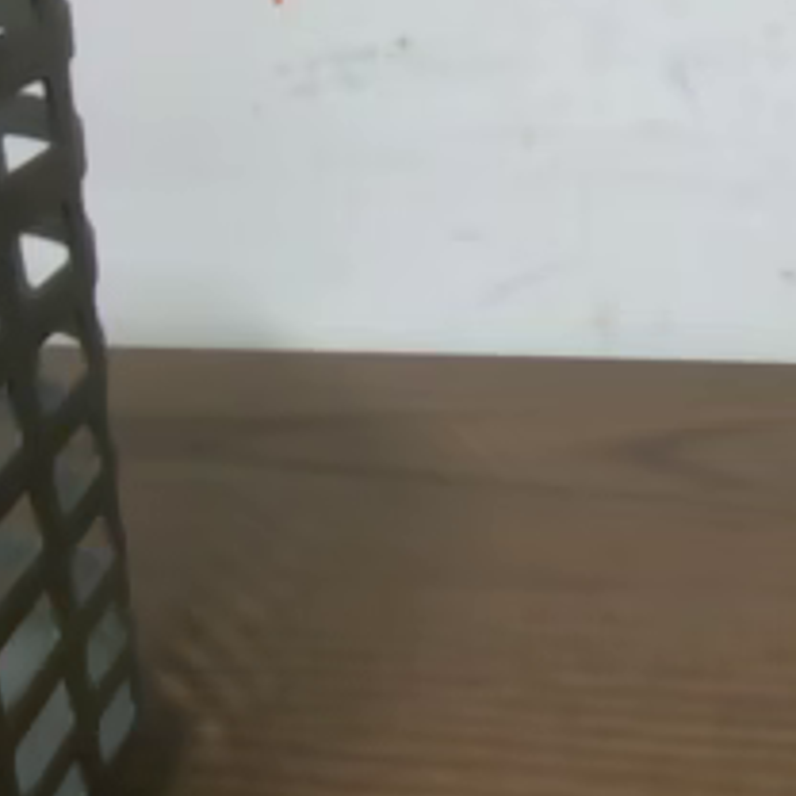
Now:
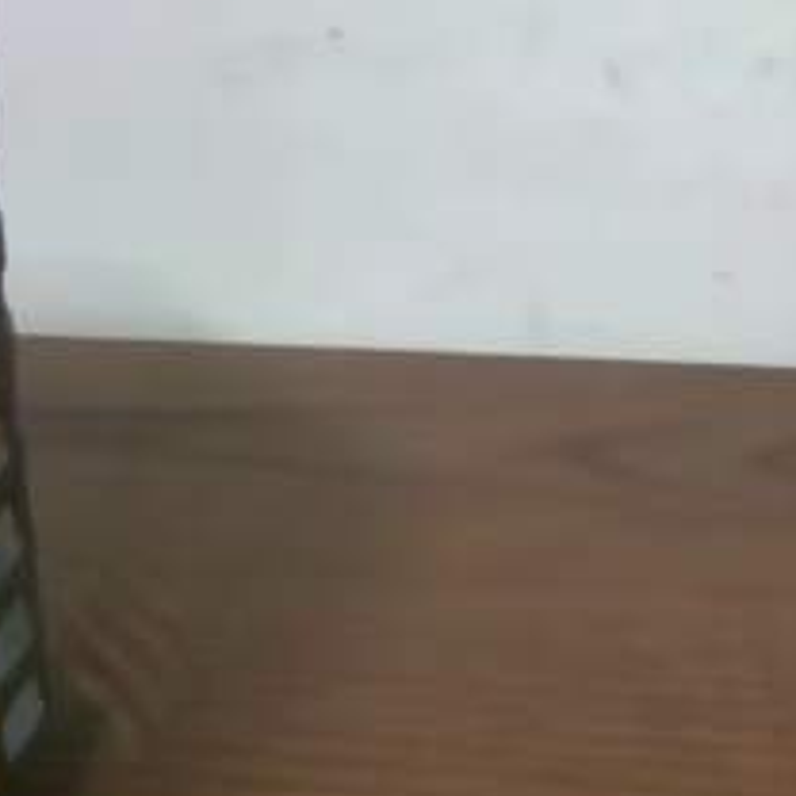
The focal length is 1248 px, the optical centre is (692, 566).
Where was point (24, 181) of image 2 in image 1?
[104, 196]
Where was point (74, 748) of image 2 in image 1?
[164, 750]
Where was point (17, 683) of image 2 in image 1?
[111, 686]
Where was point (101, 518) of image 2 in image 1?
[182, 524]
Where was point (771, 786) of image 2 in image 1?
out of view
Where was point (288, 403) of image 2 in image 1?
[361, 409]
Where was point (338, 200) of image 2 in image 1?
[407, 207]
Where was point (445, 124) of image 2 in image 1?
[512, 129]
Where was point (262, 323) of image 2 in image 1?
[333, 330]
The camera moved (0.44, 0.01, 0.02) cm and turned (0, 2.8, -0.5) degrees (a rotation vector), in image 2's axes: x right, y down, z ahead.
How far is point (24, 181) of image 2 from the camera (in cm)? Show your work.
In image 1: (104, 196)
Lens distortion: small
Corrected for the turn = (104, 196) rotated by (0, -2.8, 0.5) degrees = (31, 181)
Shift in x = 31 - 24 = 7 px, too small to triangulate
Depth ≈ 57.9 cm
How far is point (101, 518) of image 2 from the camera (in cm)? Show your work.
In image 1: (182, 524)
Lens distortion: small
Corrected for the turn = (182, 524) rotated by (0, -2.8, 0.5) degrees = (110, 518)
Shift in x = 110 - 101 = 9 px, too small to triangulate
Depth ≈ 47.3 cm
